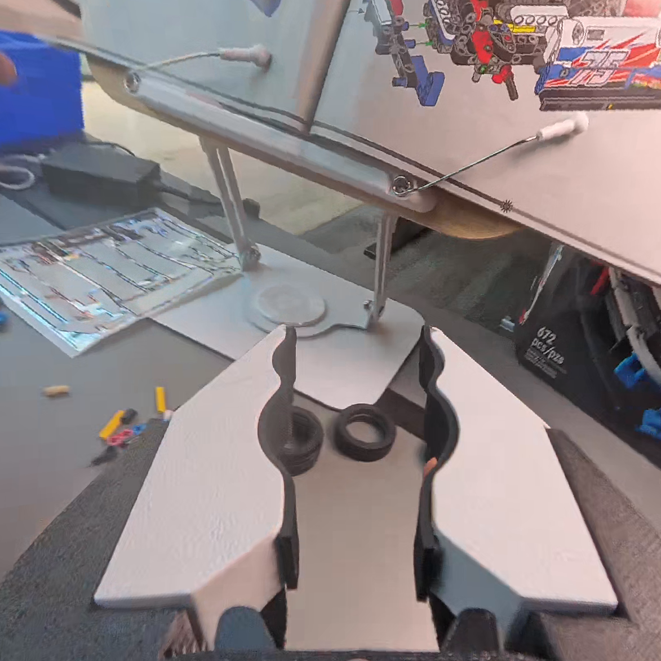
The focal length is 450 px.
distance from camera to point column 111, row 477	82mm
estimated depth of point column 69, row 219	497mm
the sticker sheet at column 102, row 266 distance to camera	435mm
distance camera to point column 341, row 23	258mm
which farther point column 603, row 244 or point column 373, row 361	point column 373, row 361
